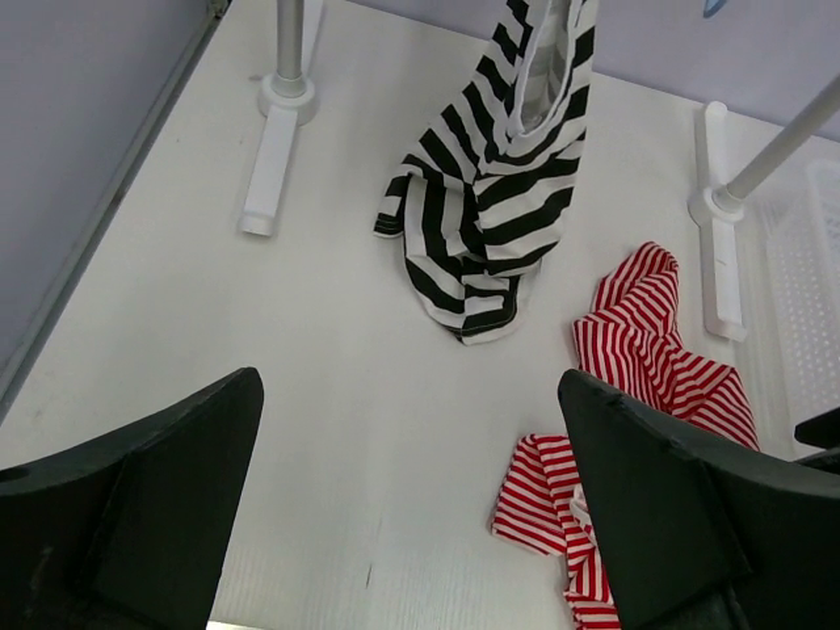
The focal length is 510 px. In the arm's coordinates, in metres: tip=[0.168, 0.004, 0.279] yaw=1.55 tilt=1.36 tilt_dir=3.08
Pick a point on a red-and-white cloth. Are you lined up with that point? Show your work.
Red-and-white cloth: at (628, 341)
Where the gripper would land if lowered vertically: (347, 512)
Offset right in the picture: about 0.239 m
Offset up in the picture: about 0.148 m
Picture right, in the arm's axes = (cos(yaw), sin(yaw)) = (cos(1.55), sin(1.55)) = (0.021, 1.000)
Picture up, in the arm's axes = (-sin(yaw), cos(yaw)) = (-1.000, 0.021)
Move = offset right * picture right + offset up * picture up = 0.239 * (0.021, 1.000) + 0.148 * (-1.000, 0.021) = (-0.143, 0.242) m
Target = tip + move = (0.168, 0.004) + (-0.143, 0.242) = (0.025, 0.246) m
Length of the move = sqrt((-0.143)^2 + 0.242^2) = 0.281 m
Lined up (within 0.02 m)? 0.281 >= 0.02, so no
